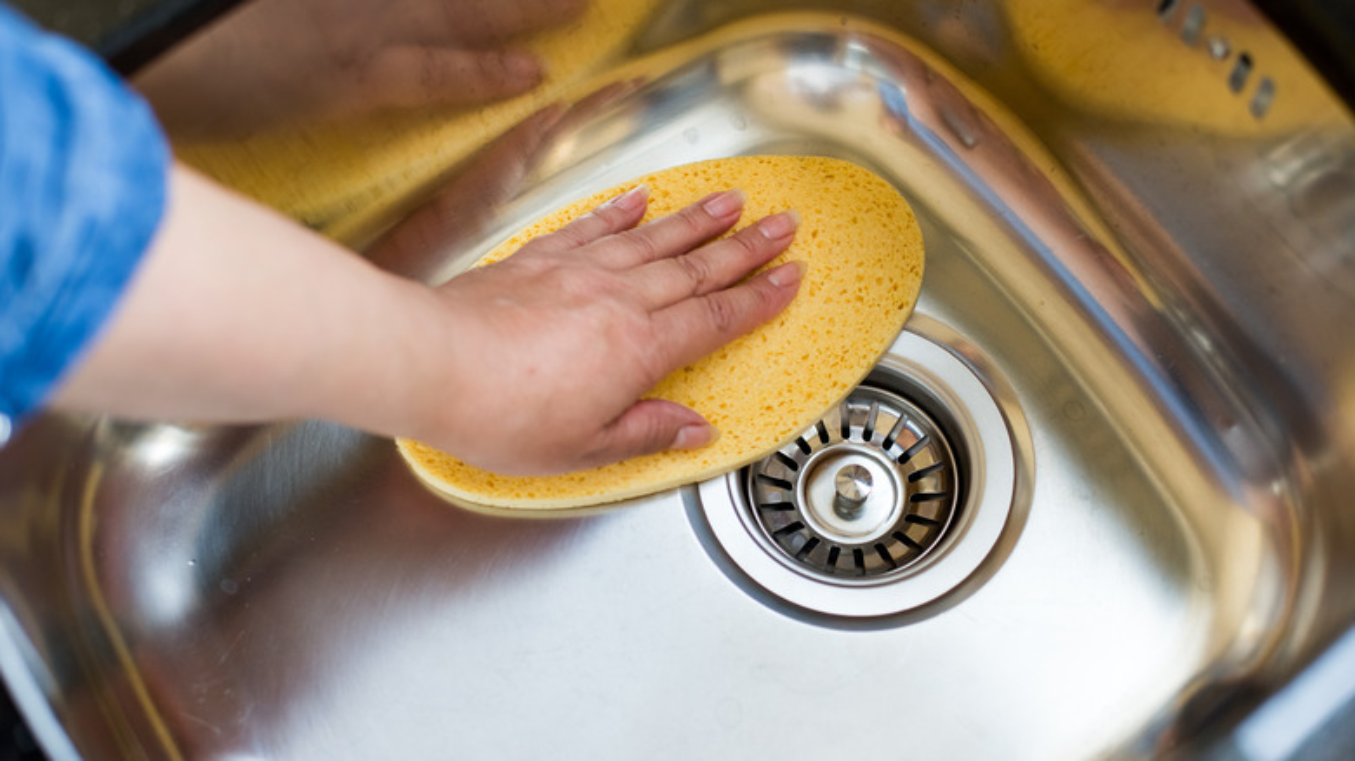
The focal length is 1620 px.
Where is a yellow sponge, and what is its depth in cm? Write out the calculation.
Position in the image: (761, 360)
Opposite edges: (469, 506), (907, 204)
Size in pixels = √((907 - 469)² + (506 - 204)²) = 532 px
Real size ≈ 17.7 cm
Depth = focal length × real size / size in pixels = 1620 × 17.7 / 532 = 53.9 cm
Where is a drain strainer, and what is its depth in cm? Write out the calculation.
Position in the image: (876, 490)
Opposite edges: (737, 581), (1011, 403)
Size in pixels = √((1011 - 737)² + (581 - 403)²) = 327 px
Real size ≈ 10.8 cm
Depth = focal length × real size / size in pixels = 1620 × 10.8 / 327 = 53.5 cm
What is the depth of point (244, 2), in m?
0.471
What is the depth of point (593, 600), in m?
0.517
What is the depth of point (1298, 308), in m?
0.493
